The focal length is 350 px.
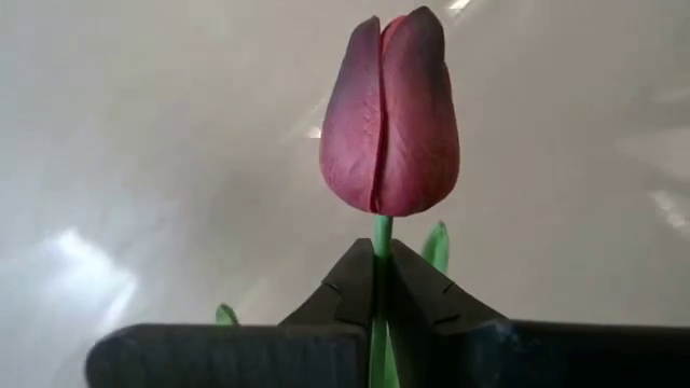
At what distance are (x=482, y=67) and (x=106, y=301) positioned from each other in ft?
0.816

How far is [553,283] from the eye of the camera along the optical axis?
0.247 metres

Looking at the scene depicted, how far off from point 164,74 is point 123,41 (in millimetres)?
22

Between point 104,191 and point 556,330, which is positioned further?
point 104,191

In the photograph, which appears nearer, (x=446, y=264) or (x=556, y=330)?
(x=556, y=330)

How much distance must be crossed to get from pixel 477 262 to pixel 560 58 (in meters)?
0.157

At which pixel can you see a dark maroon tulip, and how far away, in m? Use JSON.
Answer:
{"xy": [390, 116], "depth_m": 0.076}

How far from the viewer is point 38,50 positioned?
153mm

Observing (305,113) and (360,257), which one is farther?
(305,113)

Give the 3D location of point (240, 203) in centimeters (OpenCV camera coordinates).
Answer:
(-5.5, 0.3, 18.0)

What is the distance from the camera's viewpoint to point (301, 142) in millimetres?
189

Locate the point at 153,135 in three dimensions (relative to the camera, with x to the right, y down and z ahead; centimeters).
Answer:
(-9.3, -3.0, 16.7)

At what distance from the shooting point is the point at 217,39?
6.89 inches

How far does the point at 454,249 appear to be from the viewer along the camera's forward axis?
0.220 metres

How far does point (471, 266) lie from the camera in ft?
0.737

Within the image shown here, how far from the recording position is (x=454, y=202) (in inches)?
8.65

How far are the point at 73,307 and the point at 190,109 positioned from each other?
0.106 metres

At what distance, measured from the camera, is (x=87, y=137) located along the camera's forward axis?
15.9cm
